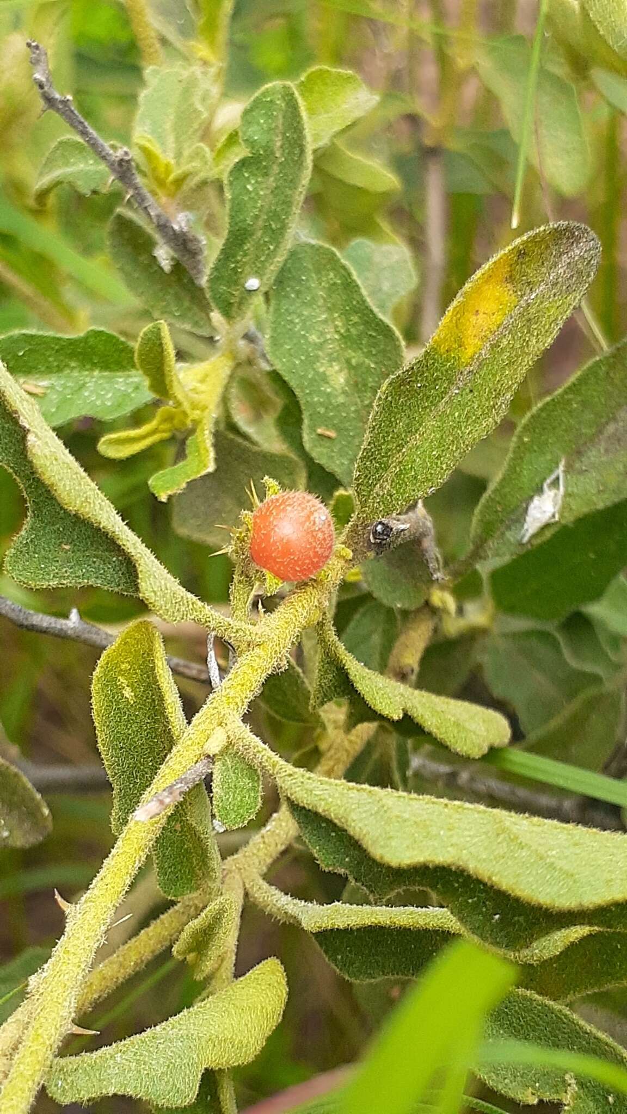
Input: From where the camera stands, is the round fruit at (292, 535) or the thorny stem at (122, 171) closer?
Output: The round fruit
Input: The green leaf at (471, 366) or the surface at (535, 870), farther from camera?
Output: The green leaf at (471, 366)
Input: Guess how far the surface at (588, 677) is from the lens. Round it.
Output: Roughly 0.25 meters
Input: Estimate how far from the lens the surface at (124, 317) is. Round it.
Output: Roughly 0.27 meters
Input: How far away from the viewer does the surface at (195, 100) sit? Round it.
Output: Roughly 0.23 meters
Input: How distant is the round fruit at (292, 535) from the green leaf at (471, 366)? Round it.
Output: Roughly 0.03 meters
